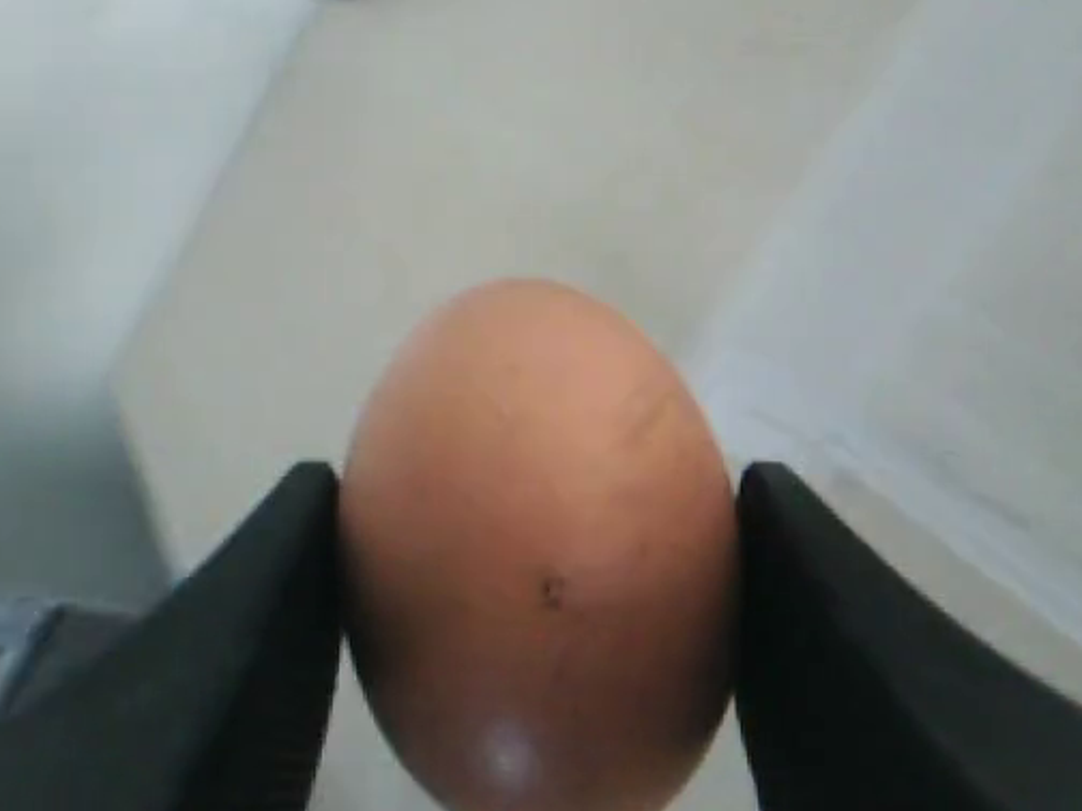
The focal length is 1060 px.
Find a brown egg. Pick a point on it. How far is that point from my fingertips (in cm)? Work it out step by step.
Where the fingertips would meet: pixel (542, 539), depth ≈ 12.0 cm
Brown egg: pixel (537, 511), depth ≈ 9.4 cm
Ahead = object depth − fingertip depth = 9.4 − 12.0 = -2.6 cm
Right of the fingertips ≈ 0.0 cm
Down from the fingertips ≈ -0.9 cm
Straight-line distance = √(ahead² + right² + down²) = √((-2.6)² + 0.0² + (-0.9)²) = 2.8 cm
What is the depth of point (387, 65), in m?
0.643
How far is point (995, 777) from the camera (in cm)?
6.4
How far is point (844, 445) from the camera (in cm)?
31.6
